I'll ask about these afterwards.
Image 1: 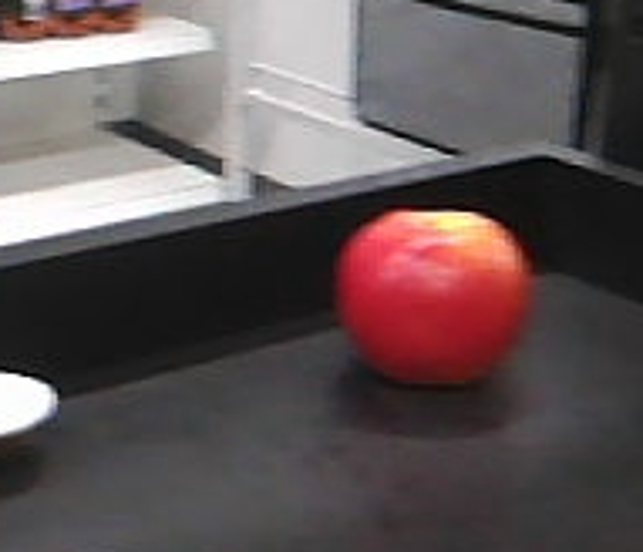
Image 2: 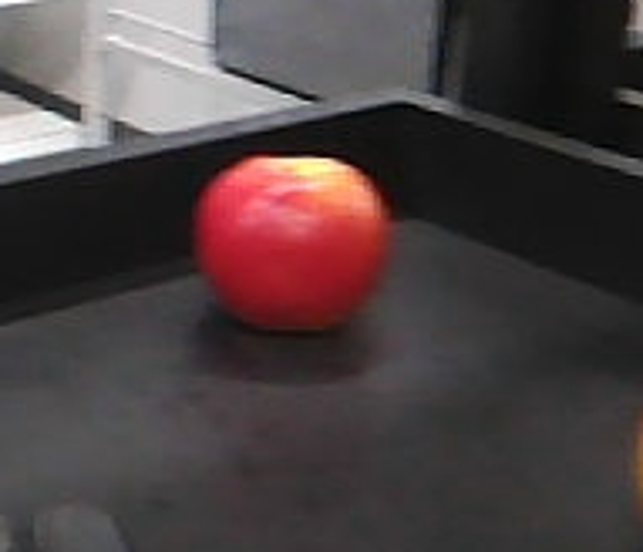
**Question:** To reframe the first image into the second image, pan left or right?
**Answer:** Right.

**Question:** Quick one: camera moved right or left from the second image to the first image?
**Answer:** Left.

